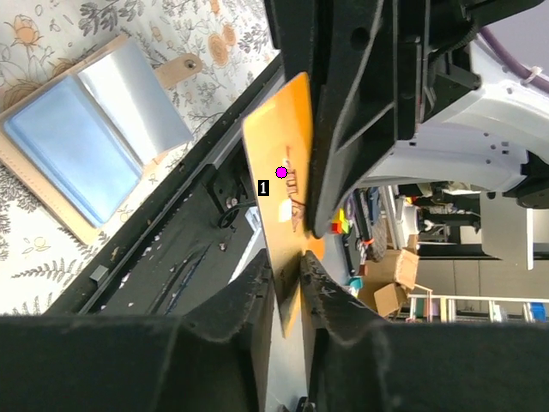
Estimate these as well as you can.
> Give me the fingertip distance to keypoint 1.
The gap is 41 millimeters.
